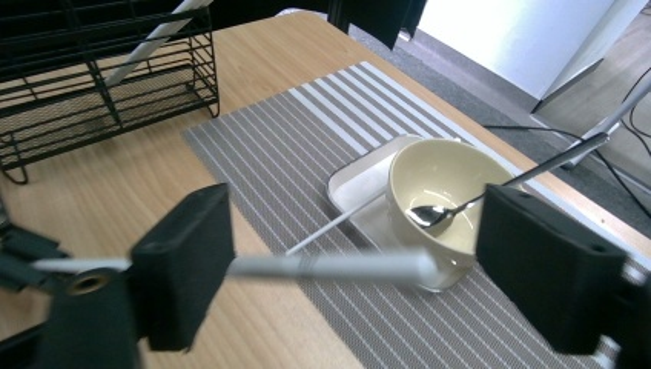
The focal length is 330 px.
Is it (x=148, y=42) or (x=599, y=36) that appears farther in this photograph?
(x=599, y=36)

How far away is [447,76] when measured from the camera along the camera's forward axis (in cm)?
167.7

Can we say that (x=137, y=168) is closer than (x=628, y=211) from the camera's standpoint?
Yes

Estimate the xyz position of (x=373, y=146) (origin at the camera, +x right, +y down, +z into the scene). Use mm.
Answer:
(58, -44, 396)

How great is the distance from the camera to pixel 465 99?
61.65 inches

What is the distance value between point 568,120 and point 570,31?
1.445 ft

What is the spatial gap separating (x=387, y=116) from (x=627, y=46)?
2722 mm

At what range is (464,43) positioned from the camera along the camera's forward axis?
1681 mm

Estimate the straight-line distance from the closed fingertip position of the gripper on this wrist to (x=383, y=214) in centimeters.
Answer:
22.6

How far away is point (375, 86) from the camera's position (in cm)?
47.6

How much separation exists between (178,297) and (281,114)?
0.366 metres

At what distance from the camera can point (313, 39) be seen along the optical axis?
0.541 metres

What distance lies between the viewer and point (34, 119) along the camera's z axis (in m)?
0.355

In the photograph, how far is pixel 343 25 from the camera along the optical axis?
4.899ft

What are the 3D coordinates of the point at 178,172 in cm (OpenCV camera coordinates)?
(-14.8, -1.1, 33.7)

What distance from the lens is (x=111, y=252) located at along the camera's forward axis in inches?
10.93

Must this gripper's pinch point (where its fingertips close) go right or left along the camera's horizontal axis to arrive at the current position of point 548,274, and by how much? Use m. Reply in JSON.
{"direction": "right", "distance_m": 0.037}

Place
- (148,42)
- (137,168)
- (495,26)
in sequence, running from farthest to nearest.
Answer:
(495,26)
(137,168)
(148,42)

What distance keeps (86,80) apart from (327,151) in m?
0.314

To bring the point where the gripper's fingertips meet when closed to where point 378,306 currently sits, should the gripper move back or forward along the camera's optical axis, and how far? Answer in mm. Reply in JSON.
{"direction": "forward", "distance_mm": 164}

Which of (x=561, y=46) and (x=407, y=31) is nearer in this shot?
(x=561, y=46)

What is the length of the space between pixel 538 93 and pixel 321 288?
166.0 cm

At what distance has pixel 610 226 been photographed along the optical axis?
36.3 cm

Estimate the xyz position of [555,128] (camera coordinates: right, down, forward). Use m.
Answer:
(1.059, -0.255, 1.523)

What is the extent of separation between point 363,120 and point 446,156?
13.4cm

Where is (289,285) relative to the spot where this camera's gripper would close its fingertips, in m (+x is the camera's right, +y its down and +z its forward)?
(-0.038, 0.078, 0.166)

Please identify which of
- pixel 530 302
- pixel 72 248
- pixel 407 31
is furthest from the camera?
pixel 407 31
